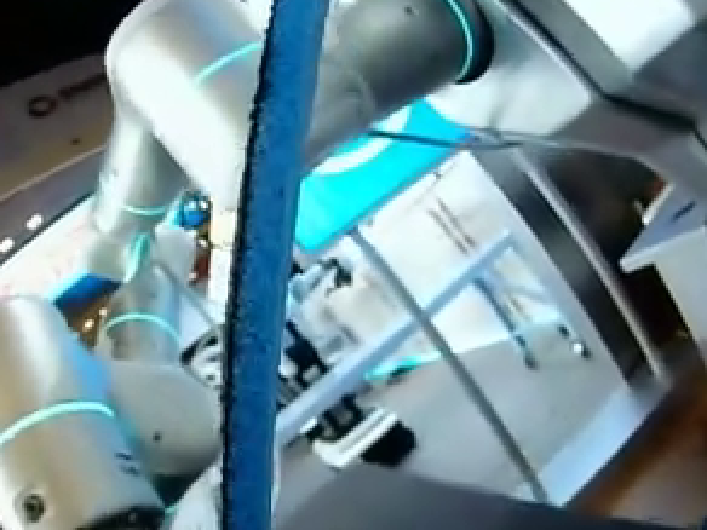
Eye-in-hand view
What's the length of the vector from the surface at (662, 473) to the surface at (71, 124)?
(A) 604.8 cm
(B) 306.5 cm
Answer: (A)
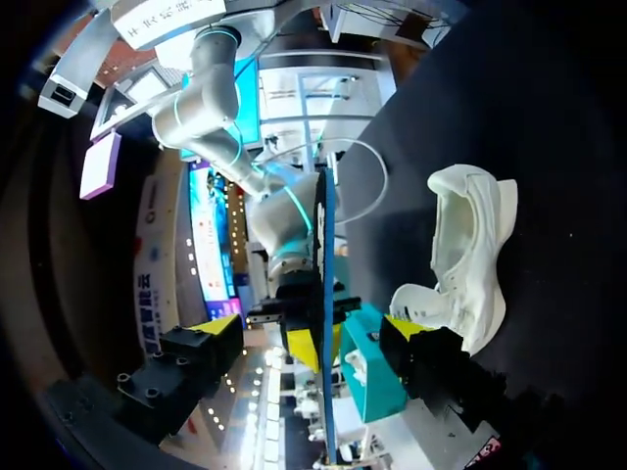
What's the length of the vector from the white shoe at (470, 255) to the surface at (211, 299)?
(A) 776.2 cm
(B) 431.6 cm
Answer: (A)
